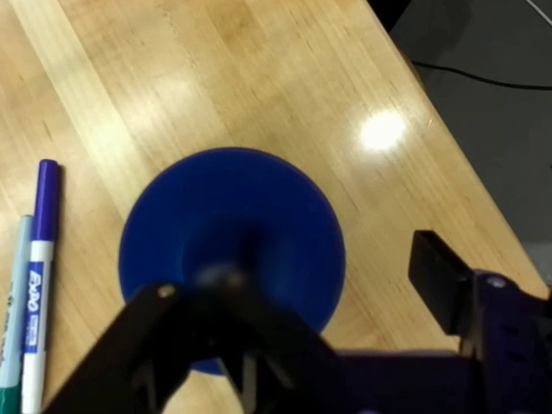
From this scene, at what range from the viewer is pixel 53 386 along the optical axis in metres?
0.23

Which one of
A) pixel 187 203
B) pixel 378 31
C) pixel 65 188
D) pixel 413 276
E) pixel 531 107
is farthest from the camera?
pixel 531 107

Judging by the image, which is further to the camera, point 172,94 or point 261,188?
point 172,94

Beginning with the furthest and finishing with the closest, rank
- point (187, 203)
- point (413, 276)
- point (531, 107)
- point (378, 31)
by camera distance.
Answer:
1. point (531, 107)
2. point (378, 31)
3. point (413, 276)
4. point (187, 203)

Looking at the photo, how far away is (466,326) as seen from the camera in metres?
0.13

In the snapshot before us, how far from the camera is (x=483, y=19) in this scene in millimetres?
1349

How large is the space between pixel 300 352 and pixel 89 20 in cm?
25.7

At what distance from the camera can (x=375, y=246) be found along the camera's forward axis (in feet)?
0.83

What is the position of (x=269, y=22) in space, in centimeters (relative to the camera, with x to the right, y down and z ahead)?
(-0.4, -11.8, 27.0)

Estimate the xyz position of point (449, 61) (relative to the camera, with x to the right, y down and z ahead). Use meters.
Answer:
(0.538, -0.453, 1.326)

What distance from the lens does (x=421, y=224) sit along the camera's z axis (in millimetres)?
259

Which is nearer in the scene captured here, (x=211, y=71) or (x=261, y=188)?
(x=261, y=188)

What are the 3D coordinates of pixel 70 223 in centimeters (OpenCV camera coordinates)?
(-11.9, 0.9, 24.0)

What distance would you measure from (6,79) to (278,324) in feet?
0.81

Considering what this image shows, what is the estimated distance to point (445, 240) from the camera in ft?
0.85

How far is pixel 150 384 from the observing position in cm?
9.4

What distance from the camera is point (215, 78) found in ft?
0.86

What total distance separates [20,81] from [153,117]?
3.25 inches

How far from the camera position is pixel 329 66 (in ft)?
0.88

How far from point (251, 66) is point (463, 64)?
1.27 meters

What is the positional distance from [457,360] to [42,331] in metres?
0.21

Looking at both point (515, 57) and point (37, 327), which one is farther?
point (515, 57)

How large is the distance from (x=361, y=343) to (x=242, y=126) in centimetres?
14.6
